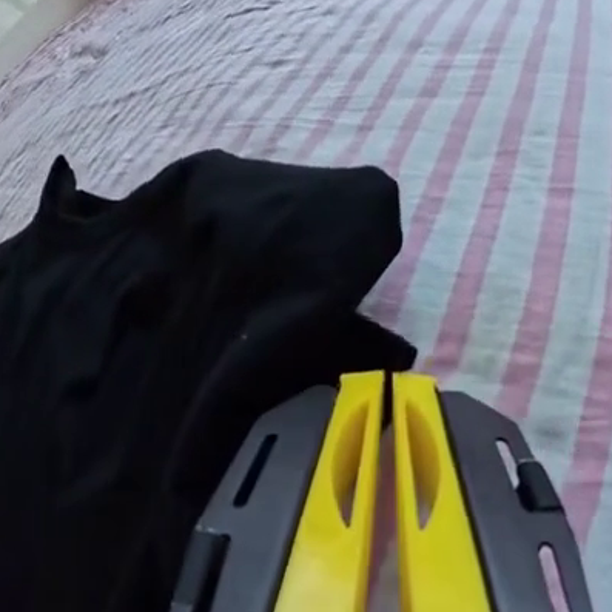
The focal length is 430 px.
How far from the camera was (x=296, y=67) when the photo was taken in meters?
0.489

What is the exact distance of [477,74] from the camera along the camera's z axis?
358mm

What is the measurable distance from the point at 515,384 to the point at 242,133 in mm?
361

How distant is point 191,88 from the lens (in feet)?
1.895

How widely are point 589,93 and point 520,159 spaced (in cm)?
11.4

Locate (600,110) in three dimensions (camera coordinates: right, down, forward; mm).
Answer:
(224, -168, 281)

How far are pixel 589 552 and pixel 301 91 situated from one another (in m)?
0.469

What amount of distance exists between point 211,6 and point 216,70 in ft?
1.516

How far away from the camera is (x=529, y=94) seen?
0.318 metres

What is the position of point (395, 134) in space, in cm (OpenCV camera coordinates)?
(6.9, -14.2, 34.3)

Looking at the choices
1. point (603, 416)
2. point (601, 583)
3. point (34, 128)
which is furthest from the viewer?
point (34, 128)

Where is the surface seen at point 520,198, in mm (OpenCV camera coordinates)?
(136, -75, 260)

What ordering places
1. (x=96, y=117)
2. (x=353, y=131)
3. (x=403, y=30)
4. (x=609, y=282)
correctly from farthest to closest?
(x=96, y=117)
(x=403, y=30)
(x=353, y=131)
(x=609, y=282)

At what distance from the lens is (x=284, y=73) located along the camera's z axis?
1.603 feet

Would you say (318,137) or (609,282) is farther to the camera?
(318,137)

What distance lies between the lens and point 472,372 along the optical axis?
21.0 cm

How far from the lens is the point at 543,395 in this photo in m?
0.188

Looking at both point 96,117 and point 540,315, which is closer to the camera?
point 540,315

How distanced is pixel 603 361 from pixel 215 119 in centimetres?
45.9

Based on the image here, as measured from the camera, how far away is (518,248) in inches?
9.42

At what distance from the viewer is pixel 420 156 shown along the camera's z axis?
1.040 feet

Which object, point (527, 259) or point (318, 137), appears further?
point (318, 137)

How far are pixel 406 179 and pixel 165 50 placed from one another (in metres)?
0.736
